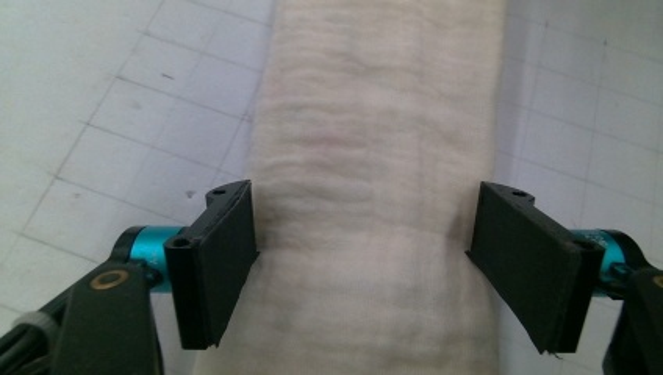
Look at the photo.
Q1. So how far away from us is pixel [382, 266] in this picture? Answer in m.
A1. about 0.086 meters

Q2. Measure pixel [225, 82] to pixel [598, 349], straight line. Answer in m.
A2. about 0.150 meters

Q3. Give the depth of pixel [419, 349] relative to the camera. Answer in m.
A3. about 0.081 meters

